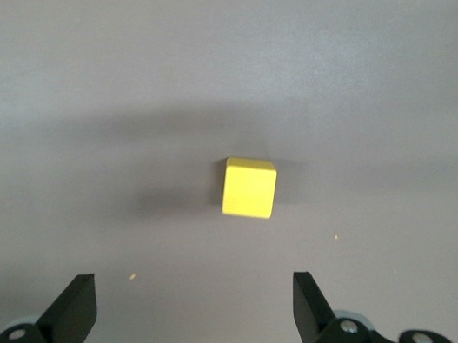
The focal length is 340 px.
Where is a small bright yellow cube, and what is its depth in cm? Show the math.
Location: (250, 181)
Opposite edges: (224, 185), (274, 190)
Size in pixels = √((274 − 224)² + (190 − 185)²) = 50 px
Real size ≈ 4.9 cm
Distance from the camera = focal length × real size ÷ size in pixels = 340 × 4.9 ÷ 50 = 33.3 cm
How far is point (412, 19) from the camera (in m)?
0.33
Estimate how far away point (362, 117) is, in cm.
35.6
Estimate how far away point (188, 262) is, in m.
0.40
